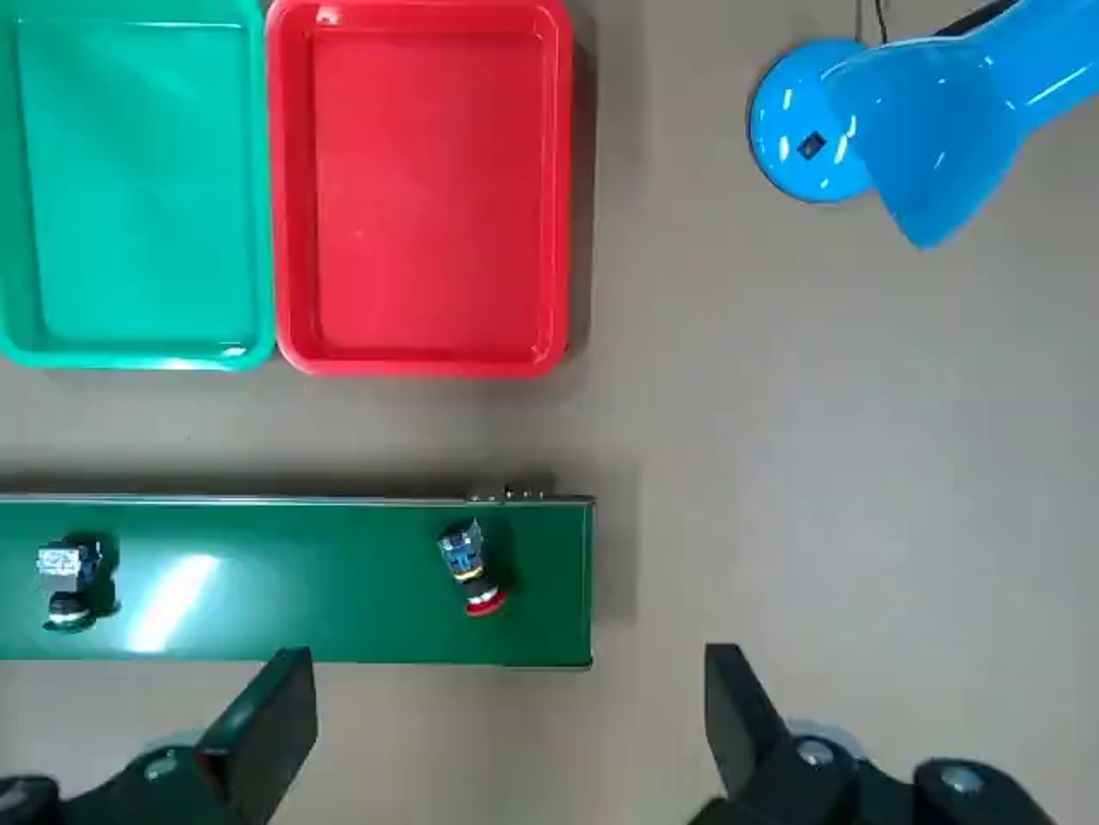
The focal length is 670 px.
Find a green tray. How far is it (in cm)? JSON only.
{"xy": [218, 576], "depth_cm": 59.5}
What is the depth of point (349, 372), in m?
0.61
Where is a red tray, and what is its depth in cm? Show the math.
Pixel: (421, 116)
Edge pixels: (273, 189), (569, 189)
Size in pixels = 569 - 273 = 296 px
Actual size ≈ 26.0 cm
Distance = focal length × actual size / size in pixels = 670 × 26.0 / 296 = 58.9 cm
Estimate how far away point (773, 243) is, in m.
0.62
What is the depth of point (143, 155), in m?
0.61
